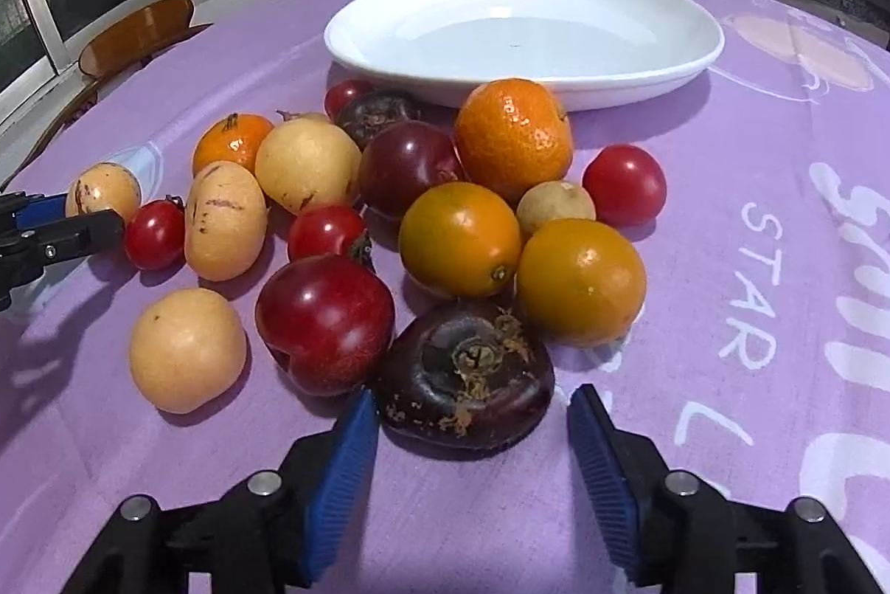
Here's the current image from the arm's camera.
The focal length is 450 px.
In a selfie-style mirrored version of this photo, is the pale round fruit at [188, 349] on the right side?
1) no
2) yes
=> 2
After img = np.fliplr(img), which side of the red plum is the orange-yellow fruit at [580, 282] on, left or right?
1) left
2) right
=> 1
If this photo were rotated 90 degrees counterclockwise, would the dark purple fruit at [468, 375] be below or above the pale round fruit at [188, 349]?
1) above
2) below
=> 1
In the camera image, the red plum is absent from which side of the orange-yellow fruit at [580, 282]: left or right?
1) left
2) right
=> 2
